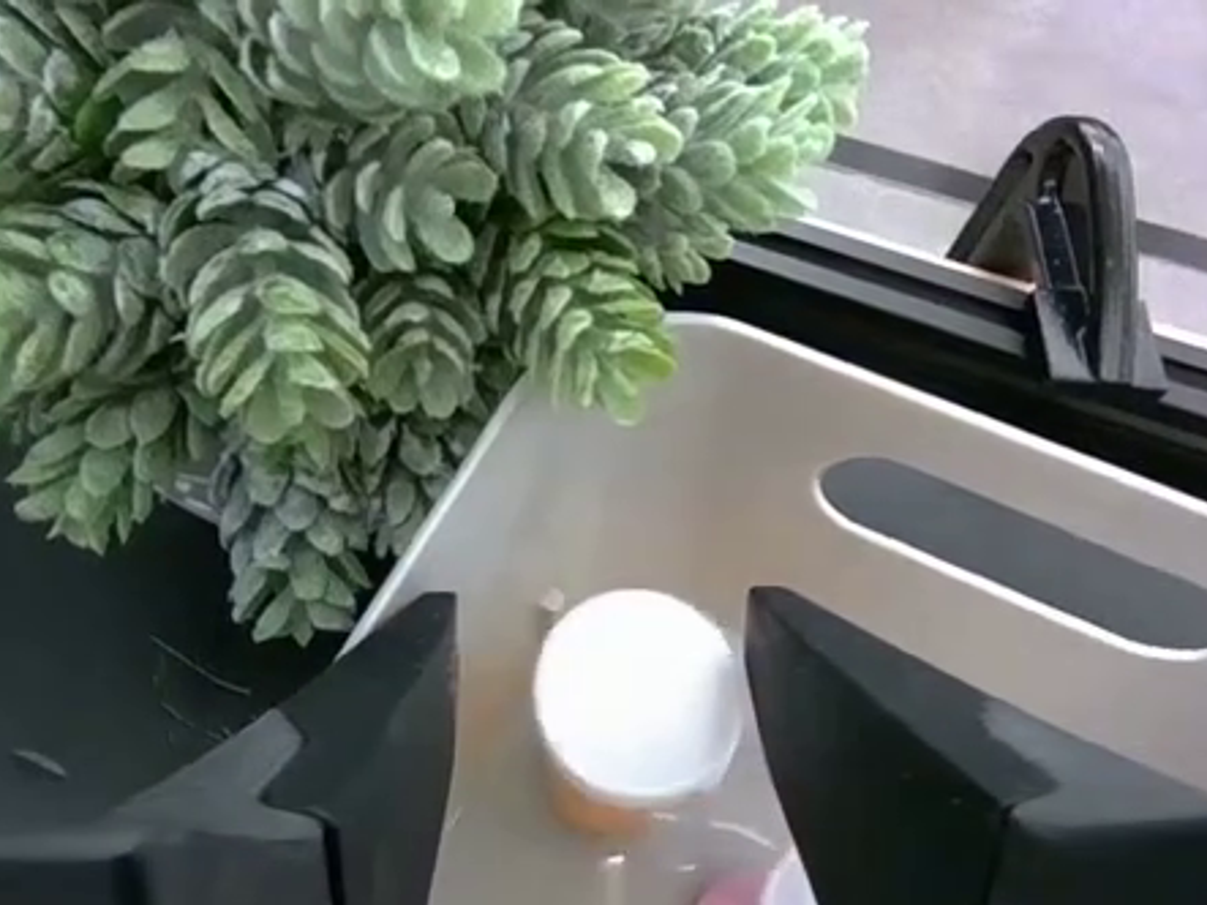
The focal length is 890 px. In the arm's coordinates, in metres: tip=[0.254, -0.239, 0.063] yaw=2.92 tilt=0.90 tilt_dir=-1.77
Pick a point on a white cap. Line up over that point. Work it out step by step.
White cap: at (638, 699)
Going straight down, the gripper lands at: (623, 634)
Error right in the image: about 0.002 m
Error up in the image: about -0.009 m
Image right, in the arm's axes = (cos(yaw), sin(yaw)) = (cos(2.92), sin(2.92)) = (-0.976, 0.220)
Image up, in the arm's axes = (-sin(yaw), cos(yaw)) = (-0.220, -0.976)
Move = error right * image right + error up * image up = 0.002 * (-0.976, 0.220) + (-0.009) * (-0.220, -0.976) = (0.000, 0.009) m
New position = tip + move = (0.254, -0.239) + (0.000, 0.009) = (0.254, -0.230) m
Distance to move = sqrt(0.000^2 + 0.009^2) = 0.009 m
Lined up before moving (within 0.02 m)? 0.009 < 0.02, so yes
